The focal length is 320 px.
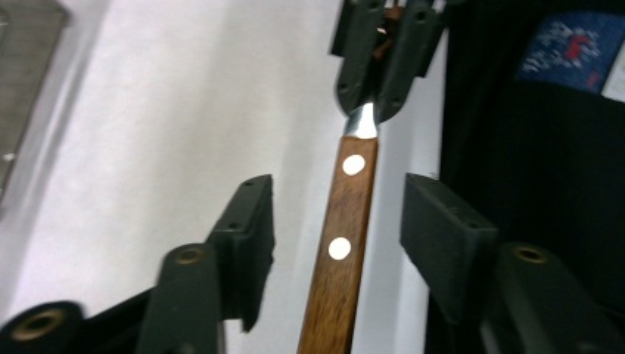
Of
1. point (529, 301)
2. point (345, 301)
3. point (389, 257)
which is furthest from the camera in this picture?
point (389, 257)

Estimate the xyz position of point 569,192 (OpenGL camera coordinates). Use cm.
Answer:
(12.9, -0.7, -15.9)

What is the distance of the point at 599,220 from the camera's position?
150 millimetres

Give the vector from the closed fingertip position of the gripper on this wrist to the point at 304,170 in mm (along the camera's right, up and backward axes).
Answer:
(-14, 11, -55)

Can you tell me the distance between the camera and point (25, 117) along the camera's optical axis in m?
0.190

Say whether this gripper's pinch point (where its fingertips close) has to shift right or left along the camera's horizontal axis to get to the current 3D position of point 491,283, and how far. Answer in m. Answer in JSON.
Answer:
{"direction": "right", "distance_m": 0.029}

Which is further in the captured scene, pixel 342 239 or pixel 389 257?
pixel 389 257

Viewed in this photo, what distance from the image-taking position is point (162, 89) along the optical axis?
19.1 cm

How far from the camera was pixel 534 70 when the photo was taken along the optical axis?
0.610 ft

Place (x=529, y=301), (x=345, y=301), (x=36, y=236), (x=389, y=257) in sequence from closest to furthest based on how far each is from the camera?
(x=529, y=301) < (x=345, y=301) < (x=389, y=257) < (x=36, y=236)

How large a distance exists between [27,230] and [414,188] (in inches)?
8.26

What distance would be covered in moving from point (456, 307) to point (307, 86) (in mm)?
140

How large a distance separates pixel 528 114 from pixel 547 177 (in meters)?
0.038

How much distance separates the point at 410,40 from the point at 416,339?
0.125m

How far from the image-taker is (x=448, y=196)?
0.276 feet

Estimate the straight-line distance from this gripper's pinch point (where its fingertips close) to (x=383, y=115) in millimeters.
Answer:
33

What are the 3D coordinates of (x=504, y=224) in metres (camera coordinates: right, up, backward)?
(0.101, -0.025, -0.168)

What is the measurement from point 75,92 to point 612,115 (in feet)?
1.001

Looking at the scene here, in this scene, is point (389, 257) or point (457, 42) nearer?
point (389, 257)

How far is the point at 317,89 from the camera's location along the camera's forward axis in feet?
0.589

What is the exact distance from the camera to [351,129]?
108 mm

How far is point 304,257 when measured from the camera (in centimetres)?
15.7

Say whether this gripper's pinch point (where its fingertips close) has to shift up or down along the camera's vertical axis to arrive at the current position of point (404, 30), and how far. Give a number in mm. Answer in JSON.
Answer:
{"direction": "up", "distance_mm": 54}

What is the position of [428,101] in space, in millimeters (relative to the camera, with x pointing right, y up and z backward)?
(61, 41, -169)

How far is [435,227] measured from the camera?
0.081 metres

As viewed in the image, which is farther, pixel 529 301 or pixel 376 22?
pixel 376 22

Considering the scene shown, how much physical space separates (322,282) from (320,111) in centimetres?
10.7
